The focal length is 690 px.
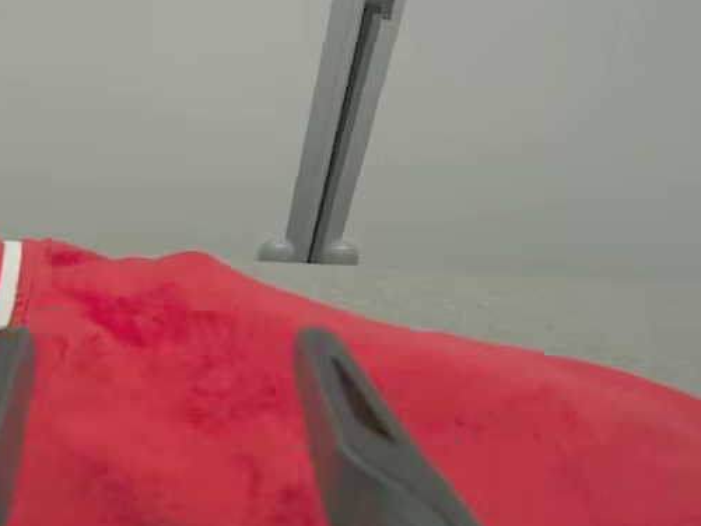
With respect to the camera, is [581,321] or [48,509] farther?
[581,321]

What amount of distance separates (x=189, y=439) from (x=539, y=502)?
110 millimetres

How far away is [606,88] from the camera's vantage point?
0.769 m

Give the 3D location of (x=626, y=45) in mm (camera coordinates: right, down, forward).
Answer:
(260, -210, 751)

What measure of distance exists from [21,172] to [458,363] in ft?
1.743

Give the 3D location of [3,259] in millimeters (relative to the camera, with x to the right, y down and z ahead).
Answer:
(-135, -2, 250)

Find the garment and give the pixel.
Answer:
[482, 448]

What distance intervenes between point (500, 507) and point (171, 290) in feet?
0.452

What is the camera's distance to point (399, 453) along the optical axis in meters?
0.081

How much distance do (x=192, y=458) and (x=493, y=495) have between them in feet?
0.309

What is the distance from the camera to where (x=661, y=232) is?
2.856ft

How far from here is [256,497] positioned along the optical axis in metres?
0.207

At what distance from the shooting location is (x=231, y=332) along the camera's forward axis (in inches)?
9.91

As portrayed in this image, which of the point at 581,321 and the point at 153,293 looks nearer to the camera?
the point at 153,293

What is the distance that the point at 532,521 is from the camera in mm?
220

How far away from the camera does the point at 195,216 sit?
0.705m

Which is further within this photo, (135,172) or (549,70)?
(549,70)

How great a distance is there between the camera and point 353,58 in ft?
2.279
